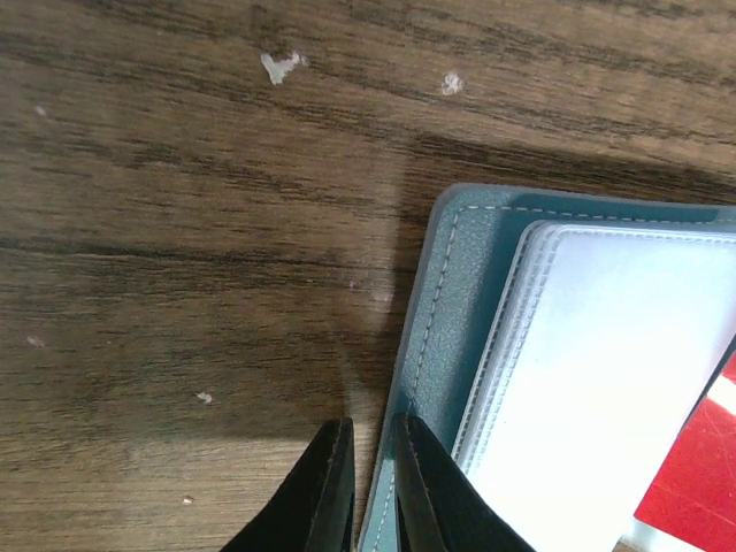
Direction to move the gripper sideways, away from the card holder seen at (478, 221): left.
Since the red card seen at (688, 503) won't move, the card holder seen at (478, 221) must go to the right in the image to meet it.
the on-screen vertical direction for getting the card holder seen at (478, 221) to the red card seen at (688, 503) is down
